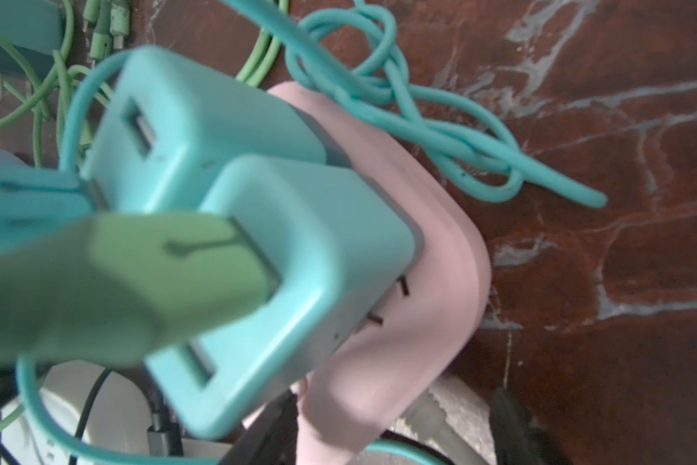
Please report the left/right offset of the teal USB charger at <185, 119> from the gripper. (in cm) 3.2 cm left
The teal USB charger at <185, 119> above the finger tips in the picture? yes
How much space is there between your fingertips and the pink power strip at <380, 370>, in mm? ~13 mm
